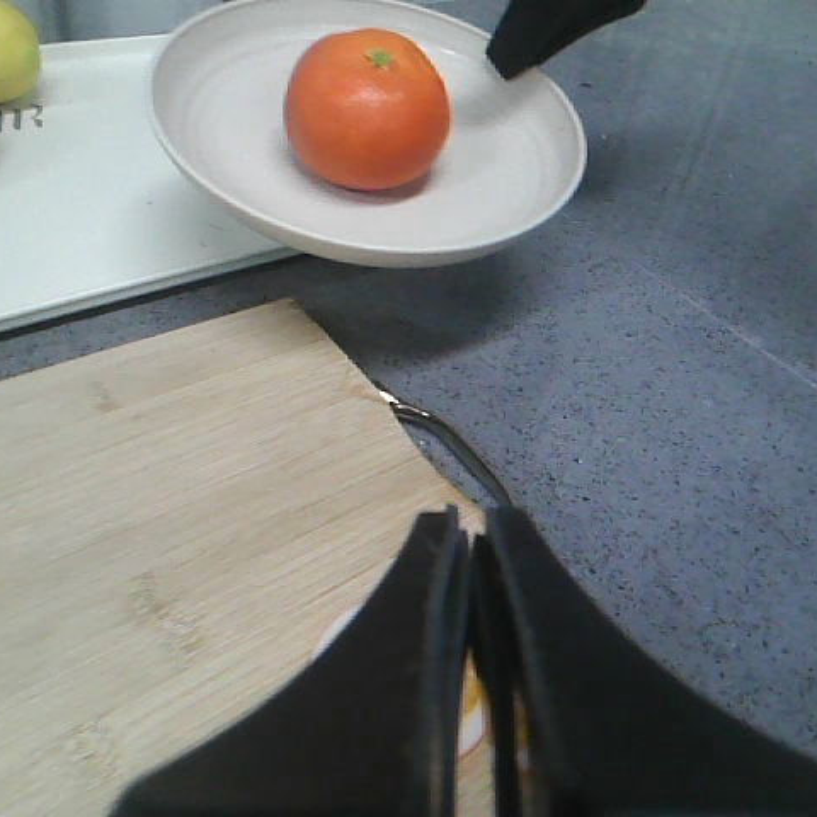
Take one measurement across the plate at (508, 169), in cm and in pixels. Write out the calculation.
True size ≈ 19.1 cm
Opposite edges: (157, 133), (582, 133)
Size in the image = 582 - 157 = 425 px
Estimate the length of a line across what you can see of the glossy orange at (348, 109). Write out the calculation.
True size ≈ 7.1 cm
Opposite edges: (285, 109), (448, 109)
Size in the image = 448 - 285 = 163 px
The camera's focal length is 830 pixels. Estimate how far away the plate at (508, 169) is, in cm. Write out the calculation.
Distance from the camera = focal length × true size / size in the image = 830 × 19.1 / 425 = 37.3 cm
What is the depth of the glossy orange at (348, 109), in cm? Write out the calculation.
Distance from the camera = focal length × true size / size in the image = 830 × 7.1 / 163 = 36.2 cm
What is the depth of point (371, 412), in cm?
34.5
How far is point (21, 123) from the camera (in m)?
0.485
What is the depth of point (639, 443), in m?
0.380
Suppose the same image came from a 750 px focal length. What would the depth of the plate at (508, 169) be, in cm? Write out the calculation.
Distance from the camera = focal length × true size / size in the image = 750 × 19.1 / 425 = 33.7 cm
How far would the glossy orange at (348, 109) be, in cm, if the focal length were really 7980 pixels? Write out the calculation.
Distance from the camera = focal length × true size / size in the image = 7980 × 7.1 / 163 = 347.6 cm
